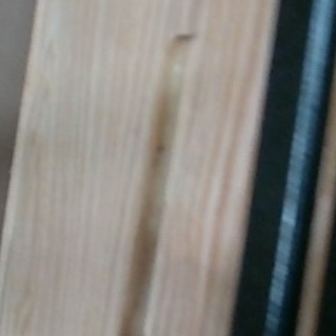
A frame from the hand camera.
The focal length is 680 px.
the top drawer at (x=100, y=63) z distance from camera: 277 mm
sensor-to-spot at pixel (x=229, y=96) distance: 200 mm
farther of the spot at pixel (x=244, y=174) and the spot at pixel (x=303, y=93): the spot at pixel (x=244, y=174)
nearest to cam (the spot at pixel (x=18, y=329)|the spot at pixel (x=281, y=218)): the spot at pixel (x=281, y=218)
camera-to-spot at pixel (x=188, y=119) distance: 217 mm
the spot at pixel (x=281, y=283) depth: 125 mm
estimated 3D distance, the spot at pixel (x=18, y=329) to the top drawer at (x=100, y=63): 146 mm
